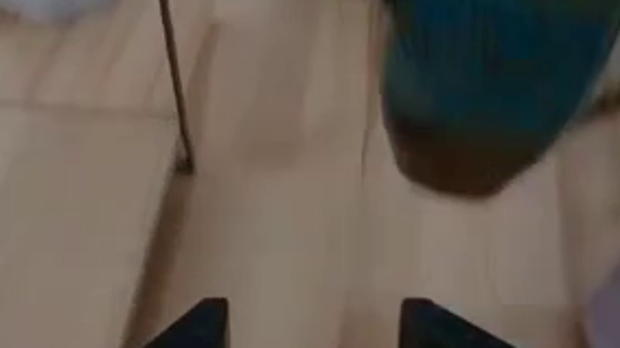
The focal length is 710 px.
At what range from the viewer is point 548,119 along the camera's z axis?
1.022 ft

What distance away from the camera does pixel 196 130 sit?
1.723 ft

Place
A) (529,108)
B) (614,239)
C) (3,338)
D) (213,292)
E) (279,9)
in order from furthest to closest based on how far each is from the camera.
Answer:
(279,9) → (614,239) → (213,292) → (3,338) → (529,108)

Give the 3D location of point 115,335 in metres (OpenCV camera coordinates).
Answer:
(-0.104, 0.086, 0.365)

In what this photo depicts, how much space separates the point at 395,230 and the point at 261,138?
0.12 m

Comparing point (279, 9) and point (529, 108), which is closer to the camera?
point (529, 108)

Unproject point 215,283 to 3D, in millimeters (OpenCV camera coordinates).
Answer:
(-60, 69, 441)

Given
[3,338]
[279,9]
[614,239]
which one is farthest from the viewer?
[279,9]

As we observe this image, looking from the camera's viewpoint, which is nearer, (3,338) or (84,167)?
(3,338)

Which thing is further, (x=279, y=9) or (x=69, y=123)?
(x=279, y=9)

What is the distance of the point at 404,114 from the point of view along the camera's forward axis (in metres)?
0.33

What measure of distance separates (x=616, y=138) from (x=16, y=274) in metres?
0.42

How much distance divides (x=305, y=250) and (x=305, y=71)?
0.563 ft

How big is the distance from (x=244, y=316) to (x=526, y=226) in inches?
7.80

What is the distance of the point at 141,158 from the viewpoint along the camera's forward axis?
0.44 metres

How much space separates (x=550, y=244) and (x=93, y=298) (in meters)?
0.29

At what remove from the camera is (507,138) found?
0.32 metres

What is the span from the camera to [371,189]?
494 millimetres

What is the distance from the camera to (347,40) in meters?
0.60

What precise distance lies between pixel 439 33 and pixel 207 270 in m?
0.22

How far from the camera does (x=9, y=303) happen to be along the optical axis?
373 millimetres

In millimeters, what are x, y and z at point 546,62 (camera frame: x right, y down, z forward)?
(95, -45, 296)

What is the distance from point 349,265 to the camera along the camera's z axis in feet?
1.49
